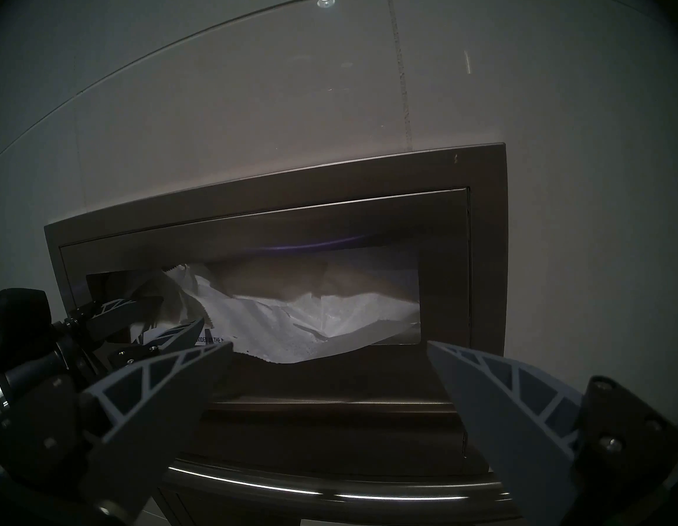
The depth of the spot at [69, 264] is 25.3 centimetres.
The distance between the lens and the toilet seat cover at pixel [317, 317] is 22.5 centimetres.
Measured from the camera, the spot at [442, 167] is 18.0 centimetres away.
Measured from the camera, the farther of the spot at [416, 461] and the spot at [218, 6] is the spot at [416, 461].
